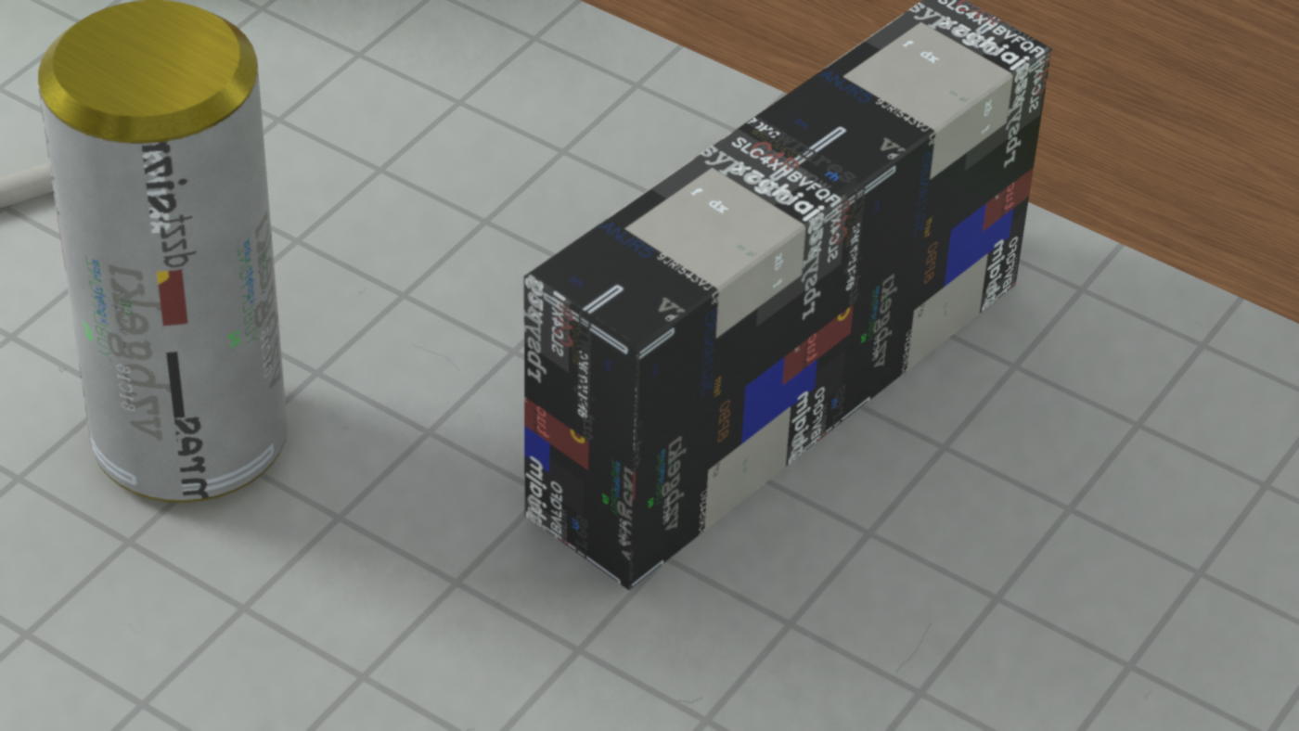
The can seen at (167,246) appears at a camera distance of 743 mm.
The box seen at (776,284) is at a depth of 769 mm.
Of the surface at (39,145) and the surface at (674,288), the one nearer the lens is the surface at (674,288).
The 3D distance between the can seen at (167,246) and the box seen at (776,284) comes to 153 mm.
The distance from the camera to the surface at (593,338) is 743 mm.
